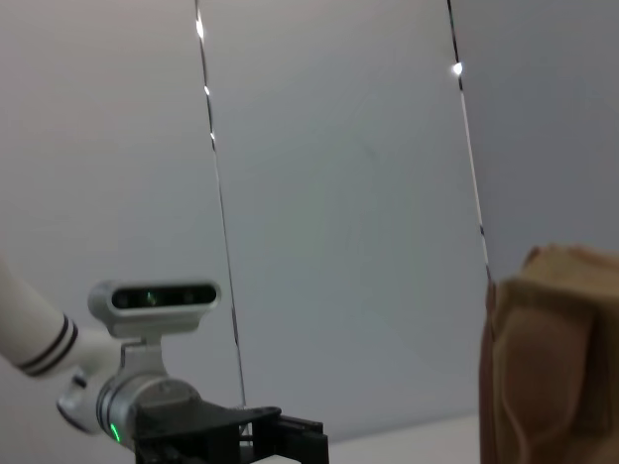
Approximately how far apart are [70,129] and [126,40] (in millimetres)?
149

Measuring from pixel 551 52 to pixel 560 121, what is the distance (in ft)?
0.298

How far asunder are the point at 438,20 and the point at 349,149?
26.0cm

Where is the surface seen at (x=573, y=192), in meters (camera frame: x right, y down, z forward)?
(0.339, -0.050, 0.774)

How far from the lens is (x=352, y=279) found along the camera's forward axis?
2.926 feet

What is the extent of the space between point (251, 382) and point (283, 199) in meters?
0.263

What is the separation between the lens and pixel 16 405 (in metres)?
0.769

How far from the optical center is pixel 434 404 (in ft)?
2.969

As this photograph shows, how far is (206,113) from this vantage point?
2.832 ft

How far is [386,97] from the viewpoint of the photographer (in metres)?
0.928

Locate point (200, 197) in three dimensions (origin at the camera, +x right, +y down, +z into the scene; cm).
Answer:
(-15.3, -4.8, 85.0)

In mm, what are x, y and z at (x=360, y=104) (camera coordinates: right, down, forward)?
(78, -195, 918)

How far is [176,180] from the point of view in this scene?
2.769 feet

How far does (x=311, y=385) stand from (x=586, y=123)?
0.503 meters

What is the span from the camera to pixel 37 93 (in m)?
0.812

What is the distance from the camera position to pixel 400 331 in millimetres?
903

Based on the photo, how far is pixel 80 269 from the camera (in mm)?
802

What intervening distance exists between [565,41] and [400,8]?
11.08 inches
